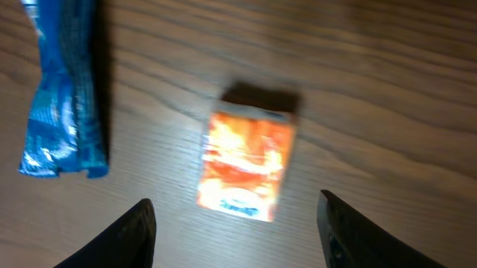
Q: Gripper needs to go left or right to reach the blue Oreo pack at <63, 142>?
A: Going by the photo, left.
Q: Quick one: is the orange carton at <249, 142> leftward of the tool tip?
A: No.
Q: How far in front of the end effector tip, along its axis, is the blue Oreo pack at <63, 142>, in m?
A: Looks like 0.088 m.
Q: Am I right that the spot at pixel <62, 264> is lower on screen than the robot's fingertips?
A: Yes.
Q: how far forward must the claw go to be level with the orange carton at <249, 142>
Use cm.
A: Roughly 6.8 cm.
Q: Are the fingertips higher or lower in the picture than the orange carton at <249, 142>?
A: The fingertips are lower in the picture.
